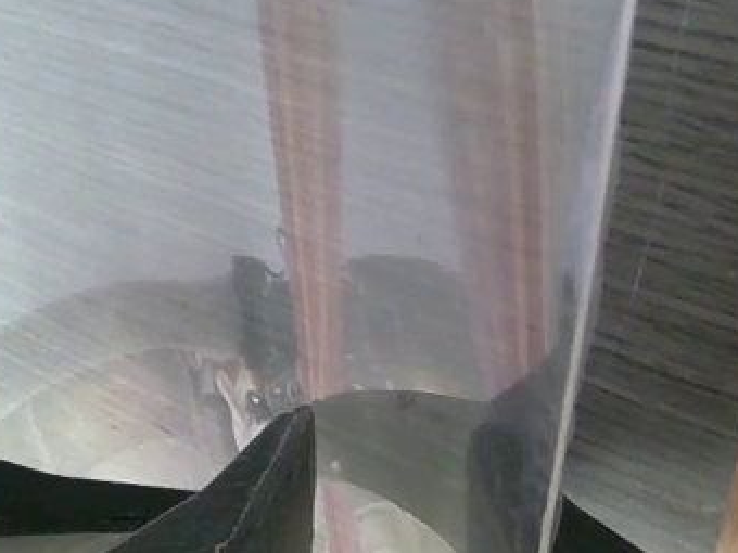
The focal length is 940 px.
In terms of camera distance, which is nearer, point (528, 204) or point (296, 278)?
point (528, 204)

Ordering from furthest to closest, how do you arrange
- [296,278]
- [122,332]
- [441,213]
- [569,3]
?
[122,332] > [296,278] > [441,213] > [569,3]

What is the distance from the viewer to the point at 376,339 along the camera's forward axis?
15.5cm

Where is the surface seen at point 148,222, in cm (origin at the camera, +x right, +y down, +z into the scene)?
(-4.1, -1.0, 17.6)

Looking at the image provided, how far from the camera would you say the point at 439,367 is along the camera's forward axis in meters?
0.149

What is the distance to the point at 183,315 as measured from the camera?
0.598ft

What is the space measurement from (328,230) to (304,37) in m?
0.030

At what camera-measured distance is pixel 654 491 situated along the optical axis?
0.135m

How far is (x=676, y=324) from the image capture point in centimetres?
12.2

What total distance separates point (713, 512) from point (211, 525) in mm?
74

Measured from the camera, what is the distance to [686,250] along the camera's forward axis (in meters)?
0.117

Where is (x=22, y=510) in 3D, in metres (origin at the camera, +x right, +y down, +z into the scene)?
(-0.055, 0.038, 0.150)

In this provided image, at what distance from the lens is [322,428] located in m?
0.170

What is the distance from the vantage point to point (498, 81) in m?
0.123

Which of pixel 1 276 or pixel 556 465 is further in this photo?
pixel 1 276

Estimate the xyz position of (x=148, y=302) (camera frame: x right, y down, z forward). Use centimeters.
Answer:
(-4.3, 0.5, 18.7)

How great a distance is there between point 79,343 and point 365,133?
0.101 metres

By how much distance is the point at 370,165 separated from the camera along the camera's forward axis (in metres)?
0.141

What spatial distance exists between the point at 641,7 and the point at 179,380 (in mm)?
121

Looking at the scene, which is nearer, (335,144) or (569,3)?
(569,3)

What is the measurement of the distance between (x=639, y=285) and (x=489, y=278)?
23 mm

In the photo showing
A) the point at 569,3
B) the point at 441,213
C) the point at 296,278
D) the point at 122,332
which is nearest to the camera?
the point at 569,3

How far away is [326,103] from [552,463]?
0.064 m
